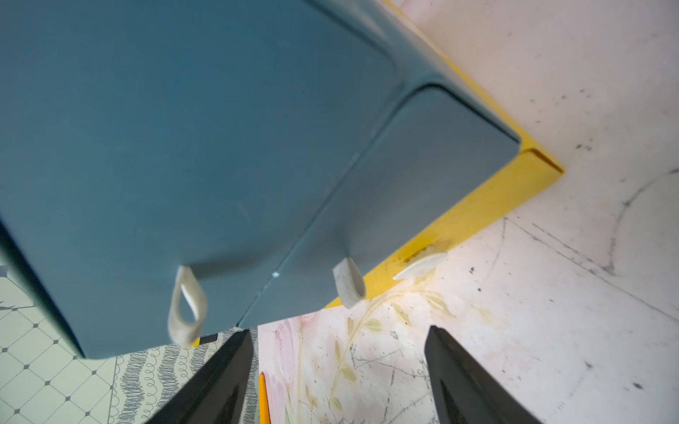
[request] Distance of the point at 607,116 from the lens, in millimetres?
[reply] About 132 mm.
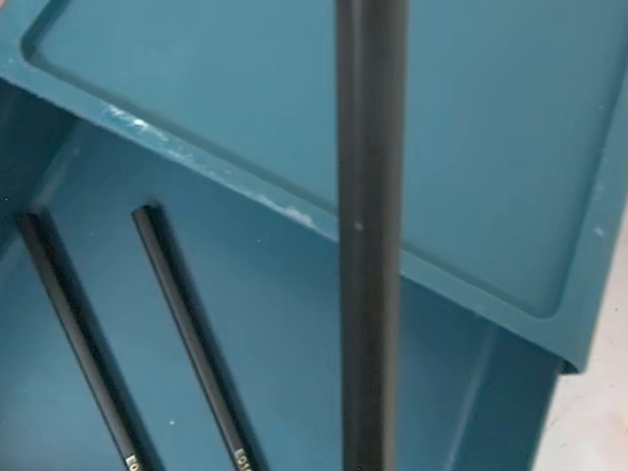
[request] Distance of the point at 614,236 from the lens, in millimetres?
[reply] About 165 mm.
